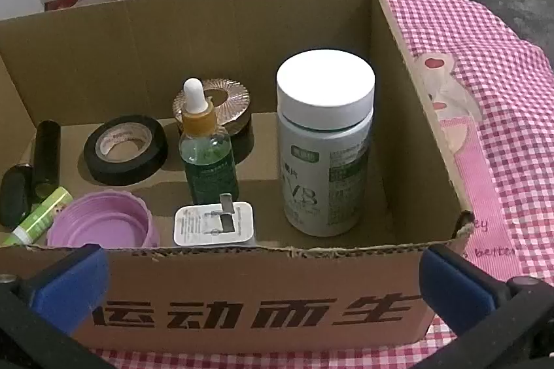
To place the white jar at the cardboard box at (x=83, y=67), the robot would have to move it horizontally to the left in the image.
Relative to the cardboard box at (x=83, y=67), the white jar in camera depth is closer.
